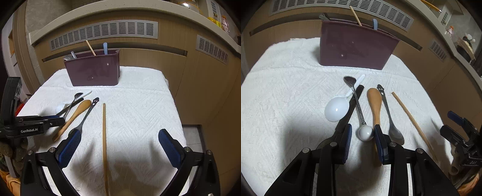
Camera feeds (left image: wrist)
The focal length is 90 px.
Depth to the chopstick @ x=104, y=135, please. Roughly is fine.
The chopstick @ x=104, y=135 sits about 17 centimeters away.
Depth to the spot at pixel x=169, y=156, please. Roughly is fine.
The spot at pixel x=169, y=156 sits about 7 centimeters away.
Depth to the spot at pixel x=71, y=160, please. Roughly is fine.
The spot at pixel x=71, y=160 sits about 13 centimeters away.
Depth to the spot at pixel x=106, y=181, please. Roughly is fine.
The spot at pixel x=106, y=181 sits about 11 centimeters away.
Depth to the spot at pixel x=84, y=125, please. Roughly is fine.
The spot at pixel x=84, y=125 sits about 19 centimeters away.
